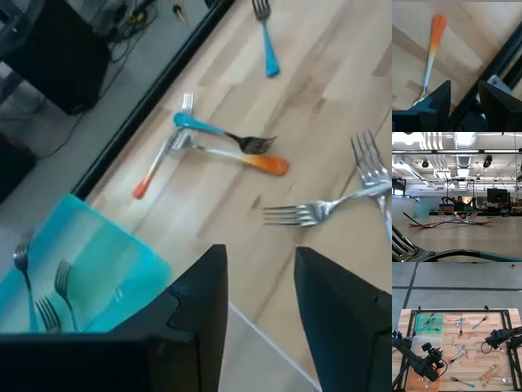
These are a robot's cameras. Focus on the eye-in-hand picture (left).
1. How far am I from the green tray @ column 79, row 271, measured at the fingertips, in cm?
About 42.8 centimeters.
